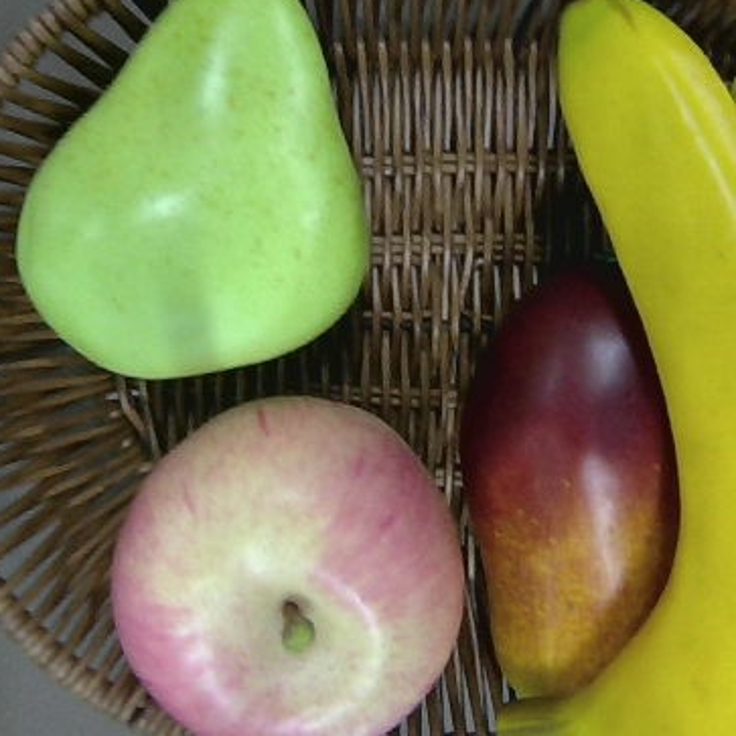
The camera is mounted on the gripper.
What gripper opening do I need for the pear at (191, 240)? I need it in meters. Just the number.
0.071

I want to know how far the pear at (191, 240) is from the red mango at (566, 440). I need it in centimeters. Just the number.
9.2

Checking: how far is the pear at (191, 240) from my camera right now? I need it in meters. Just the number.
0.186

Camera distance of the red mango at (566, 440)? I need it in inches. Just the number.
8.1

